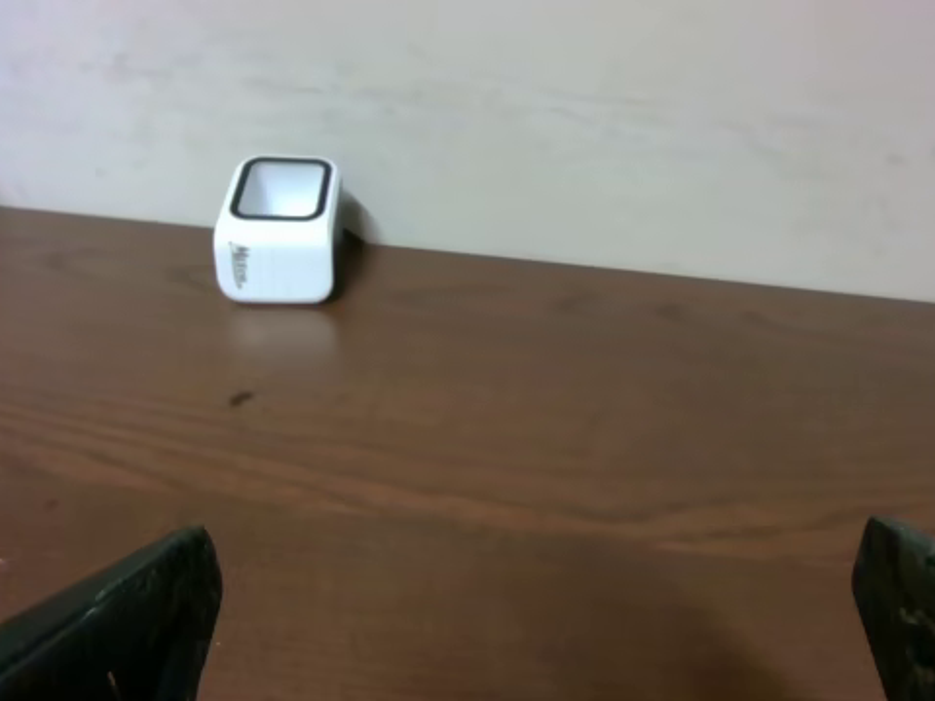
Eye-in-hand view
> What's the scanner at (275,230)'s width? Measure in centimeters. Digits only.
8.8
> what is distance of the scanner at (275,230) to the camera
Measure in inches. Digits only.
18.5
